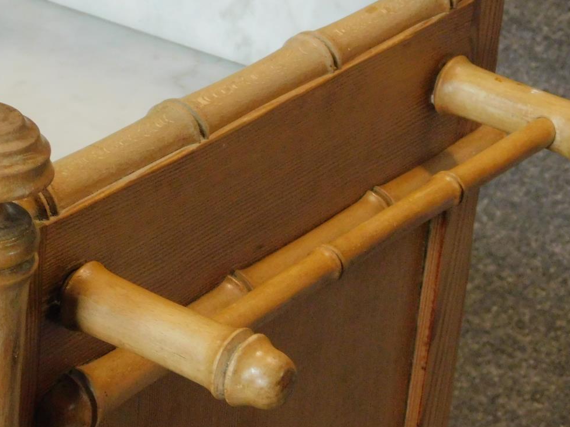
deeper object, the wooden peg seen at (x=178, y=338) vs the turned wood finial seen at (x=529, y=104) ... the turned wood finial
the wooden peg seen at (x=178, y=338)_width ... 2.9cm
